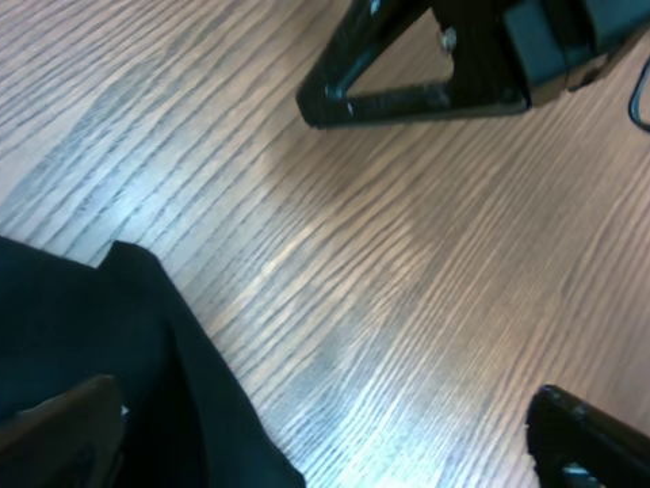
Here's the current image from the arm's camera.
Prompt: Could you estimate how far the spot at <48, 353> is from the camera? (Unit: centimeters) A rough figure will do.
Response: 19 cm

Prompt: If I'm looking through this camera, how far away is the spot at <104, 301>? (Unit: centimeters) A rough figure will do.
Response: 20 cm

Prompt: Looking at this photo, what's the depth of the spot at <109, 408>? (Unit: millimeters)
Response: 91 mm

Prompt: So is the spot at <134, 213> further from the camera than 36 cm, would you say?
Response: no

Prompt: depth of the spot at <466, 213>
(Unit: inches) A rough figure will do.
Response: 11 in

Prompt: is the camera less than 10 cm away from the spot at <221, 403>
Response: no

